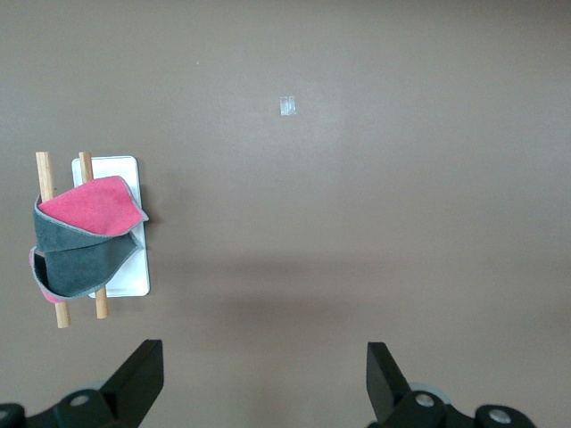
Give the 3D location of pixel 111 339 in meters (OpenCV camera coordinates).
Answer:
(-0.317, 0.217, 0.613)

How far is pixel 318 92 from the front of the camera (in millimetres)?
563

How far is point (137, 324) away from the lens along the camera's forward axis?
610 millimetres

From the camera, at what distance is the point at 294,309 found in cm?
60.7

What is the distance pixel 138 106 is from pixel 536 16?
65.7cm

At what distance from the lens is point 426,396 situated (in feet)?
0.34

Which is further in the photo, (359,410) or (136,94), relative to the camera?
(359,410)

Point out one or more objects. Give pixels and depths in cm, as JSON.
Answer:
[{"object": "cloth", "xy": [84, 242], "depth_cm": 46.4}]

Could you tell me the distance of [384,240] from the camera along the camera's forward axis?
1.943 ft

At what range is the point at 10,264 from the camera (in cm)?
59.6

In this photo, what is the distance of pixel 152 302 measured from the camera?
0.60 m

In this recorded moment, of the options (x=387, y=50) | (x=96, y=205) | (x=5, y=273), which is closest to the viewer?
(x=96, y=205)

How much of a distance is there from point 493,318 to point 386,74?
0.46 meters

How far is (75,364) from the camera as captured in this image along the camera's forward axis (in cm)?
61.8

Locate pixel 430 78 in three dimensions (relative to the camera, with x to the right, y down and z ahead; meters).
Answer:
(0.232, -0.227, 0.560)

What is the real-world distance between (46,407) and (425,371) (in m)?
0.69

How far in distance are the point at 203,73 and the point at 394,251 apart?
43.5cm

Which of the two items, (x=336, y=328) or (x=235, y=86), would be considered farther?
(x=336, y=328)
